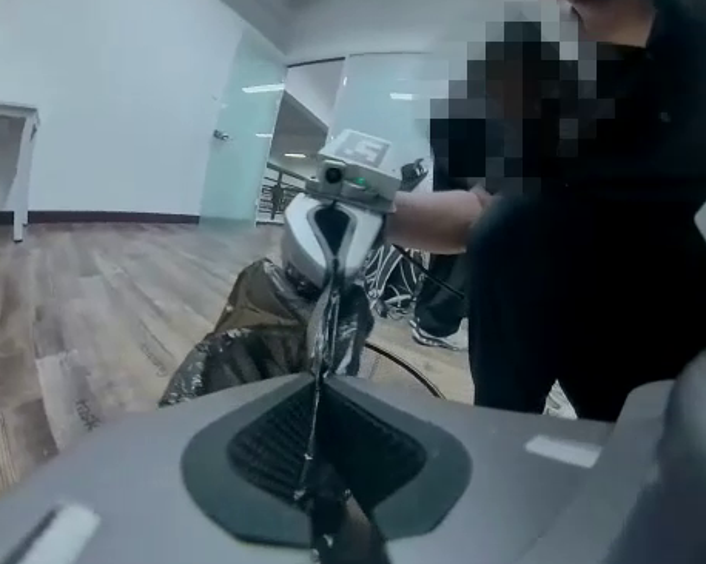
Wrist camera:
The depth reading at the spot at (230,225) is 2.54 m.
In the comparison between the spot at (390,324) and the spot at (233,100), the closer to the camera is the spot at (390,324).
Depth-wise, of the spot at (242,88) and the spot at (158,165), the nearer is the spot at (158,165).
